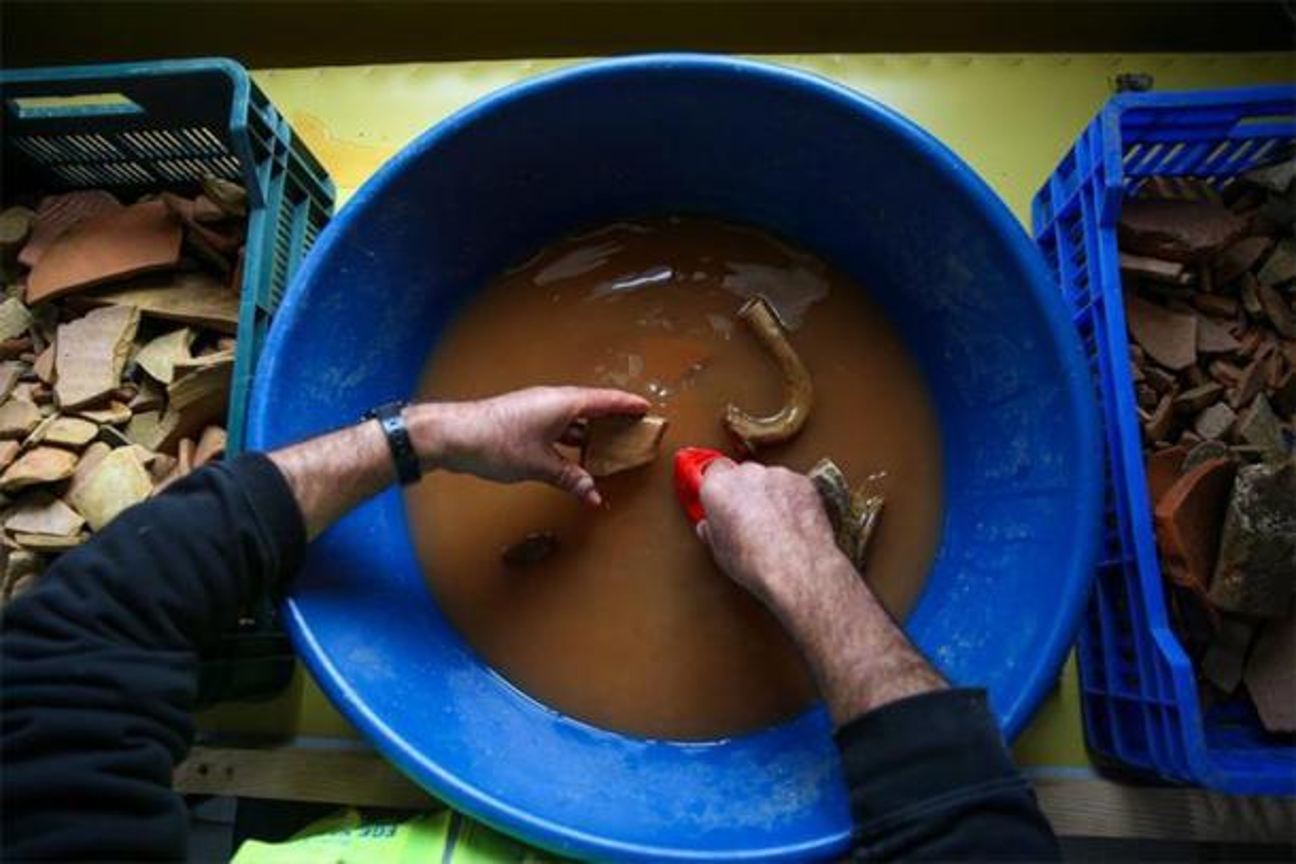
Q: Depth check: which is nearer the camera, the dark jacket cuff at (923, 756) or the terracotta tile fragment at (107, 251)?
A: the dark jacket cuff
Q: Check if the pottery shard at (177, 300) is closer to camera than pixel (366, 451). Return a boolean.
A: false
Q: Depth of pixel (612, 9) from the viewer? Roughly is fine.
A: 121 cm
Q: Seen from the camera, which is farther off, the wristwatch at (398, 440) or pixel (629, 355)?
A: pixel (629, 355)
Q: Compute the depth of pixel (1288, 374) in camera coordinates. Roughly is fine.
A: 98 cm
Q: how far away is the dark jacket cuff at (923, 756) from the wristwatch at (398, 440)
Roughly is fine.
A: 44 cm
